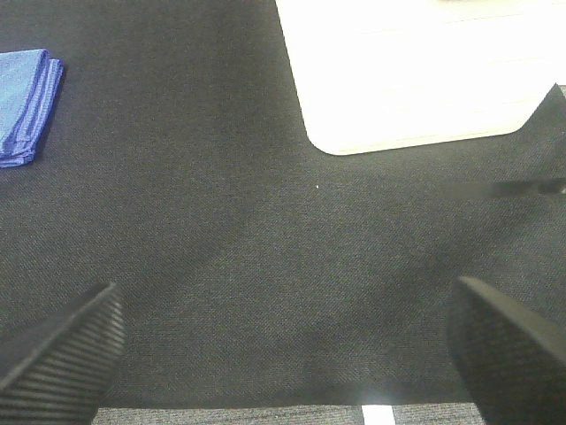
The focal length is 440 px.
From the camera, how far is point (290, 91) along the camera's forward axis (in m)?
0.444

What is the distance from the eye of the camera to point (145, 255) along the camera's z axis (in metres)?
0.352

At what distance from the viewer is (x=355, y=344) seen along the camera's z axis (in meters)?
0.312

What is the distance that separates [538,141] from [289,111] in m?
0.228

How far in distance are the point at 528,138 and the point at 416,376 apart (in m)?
0.243

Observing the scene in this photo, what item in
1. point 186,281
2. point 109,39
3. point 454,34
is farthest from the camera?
point 109,39

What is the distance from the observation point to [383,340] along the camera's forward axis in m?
0.313

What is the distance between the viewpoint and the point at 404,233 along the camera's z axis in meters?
0.357

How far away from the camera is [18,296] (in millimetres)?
334

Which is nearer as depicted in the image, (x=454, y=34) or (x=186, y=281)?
(x=454, y=34)

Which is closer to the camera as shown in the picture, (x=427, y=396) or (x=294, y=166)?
(x=427, y=396)

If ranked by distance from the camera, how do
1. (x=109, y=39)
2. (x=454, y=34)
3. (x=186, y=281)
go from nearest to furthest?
(x=454, y=34), (x=186, y=281), (x=109, y=39)

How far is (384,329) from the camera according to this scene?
1.040 feet

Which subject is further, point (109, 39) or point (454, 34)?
point (109, 39)

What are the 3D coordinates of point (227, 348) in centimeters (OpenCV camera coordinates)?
(-3.9, 10.6, 31.2)

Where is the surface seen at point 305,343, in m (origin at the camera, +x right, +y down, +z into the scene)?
(0.016, 0.103, 0.313)

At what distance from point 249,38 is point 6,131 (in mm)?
260

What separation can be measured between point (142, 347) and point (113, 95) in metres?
0.258

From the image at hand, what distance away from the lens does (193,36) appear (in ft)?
1.626

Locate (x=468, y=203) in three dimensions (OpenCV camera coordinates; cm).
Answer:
(15.4, 0.5, 37.0)

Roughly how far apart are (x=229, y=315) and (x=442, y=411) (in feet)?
0.506

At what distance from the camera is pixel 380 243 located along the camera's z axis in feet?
1.157

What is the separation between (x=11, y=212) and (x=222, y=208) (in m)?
0.176
